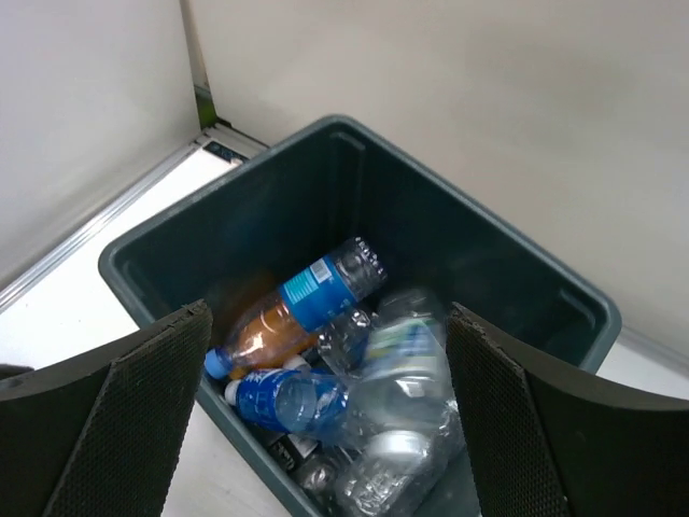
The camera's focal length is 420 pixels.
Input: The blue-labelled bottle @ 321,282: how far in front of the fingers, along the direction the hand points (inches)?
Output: 7.1 in
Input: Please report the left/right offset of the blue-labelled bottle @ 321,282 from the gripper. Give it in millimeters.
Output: left 19 mm
